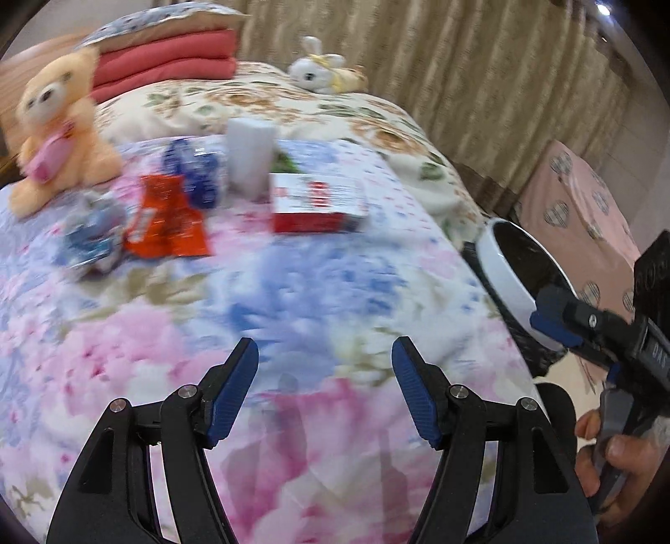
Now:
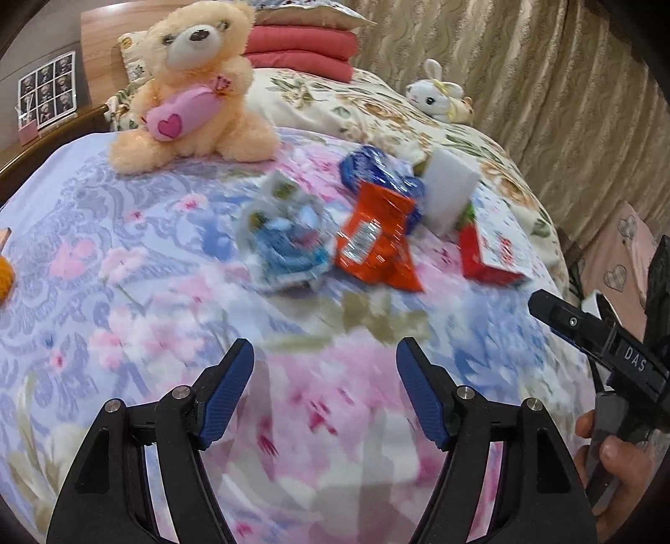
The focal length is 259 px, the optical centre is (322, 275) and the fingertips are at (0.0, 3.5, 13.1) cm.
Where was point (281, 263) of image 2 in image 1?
[84, 257]
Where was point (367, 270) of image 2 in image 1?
[146, 247]
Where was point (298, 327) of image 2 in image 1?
[97, 302]
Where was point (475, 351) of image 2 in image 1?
[261, 304]
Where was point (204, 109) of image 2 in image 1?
[59, 152]
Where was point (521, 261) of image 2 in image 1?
[343, 201]
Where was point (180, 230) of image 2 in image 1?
[47, 252]
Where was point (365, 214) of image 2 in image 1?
[145, 201]
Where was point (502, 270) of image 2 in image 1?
[308, 215]
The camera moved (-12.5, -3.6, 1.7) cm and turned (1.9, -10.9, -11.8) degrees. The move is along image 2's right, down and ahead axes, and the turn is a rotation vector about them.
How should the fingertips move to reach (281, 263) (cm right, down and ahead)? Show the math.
In image 1: (84, 257)
Lens distortion: too large to triangulate
Estimated depth ≈ 14.4 cm
Right of the camera = (x - centre x) · depth / focal length = (281 - 322) · 14.4 / 259 = -2.3 cm
Down from the camera = (y - centre y) · depth / focal length = (263 - 275) · 14.4 / 259 = -0.7 cm
From the fingertips = (right, down, depth) - fingertips = (-2.3, -0.7, 14.4) - (0.0, 3.5, 13.1) = (-2.3, -4.2, 1.3) cm
Between the fingers? no
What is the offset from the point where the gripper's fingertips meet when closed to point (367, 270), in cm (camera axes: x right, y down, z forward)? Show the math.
In image 1: (146, 247)
Lens distortion: too large to triangulate
Estimated depth ≈ 17.0 cm
Right of the camera = (x - centre x) · depth / focal length = (367 - 322) · 17.0 / 259 = 3.0 cm
Down from the camera = (y - centre y) · depth / focal length = (270 - 275) · 17.0 / 259 = -0.3 cm
From the fingertips = (right, down, depth) - fingertips = (3.0, -0.3, 17.0) - (0.0, 3.5, 13.1) = (3.0, -3.8, 3.9) cm
Between the fingers? no
